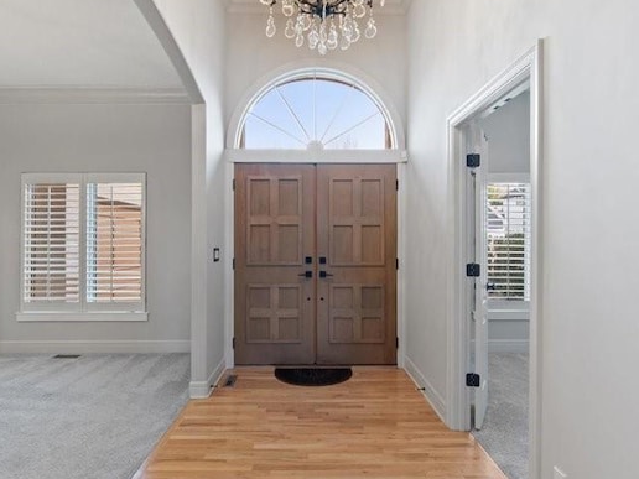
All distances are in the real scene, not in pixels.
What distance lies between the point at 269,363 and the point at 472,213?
2.72 meters

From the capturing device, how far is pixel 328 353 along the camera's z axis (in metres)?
4.57

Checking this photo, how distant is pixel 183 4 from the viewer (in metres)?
3.14

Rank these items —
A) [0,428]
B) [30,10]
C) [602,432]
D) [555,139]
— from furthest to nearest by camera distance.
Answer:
[30,10], [0,428], [555,139], [602,432]

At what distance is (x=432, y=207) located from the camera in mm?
3548

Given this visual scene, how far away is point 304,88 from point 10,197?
383cm

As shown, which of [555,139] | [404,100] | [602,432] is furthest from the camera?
[404,100]

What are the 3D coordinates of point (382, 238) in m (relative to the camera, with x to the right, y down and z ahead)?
(0.69, -0.01, 4.58)

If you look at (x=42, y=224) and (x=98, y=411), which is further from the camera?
(x=42, y=224)

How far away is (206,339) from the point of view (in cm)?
370

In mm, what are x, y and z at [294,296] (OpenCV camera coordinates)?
(-277, 631, 4579)

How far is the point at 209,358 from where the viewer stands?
3827 mm

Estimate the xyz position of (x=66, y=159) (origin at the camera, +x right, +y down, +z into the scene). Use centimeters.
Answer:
(-311, -98, 521)

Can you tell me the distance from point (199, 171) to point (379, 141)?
6.76 feet

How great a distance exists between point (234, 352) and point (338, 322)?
46.3 inches

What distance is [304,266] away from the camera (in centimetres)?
459

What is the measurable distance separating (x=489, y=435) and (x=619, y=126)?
2.30m

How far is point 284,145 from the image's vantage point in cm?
467

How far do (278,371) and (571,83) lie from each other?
361cm

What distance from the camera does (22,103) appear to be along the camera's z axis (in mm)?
5227

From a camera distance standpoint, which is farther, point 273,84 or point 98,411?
point 273,84

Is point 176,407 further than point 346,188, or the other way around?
point 346,188

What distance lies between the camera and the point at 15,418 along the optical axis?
321 cm
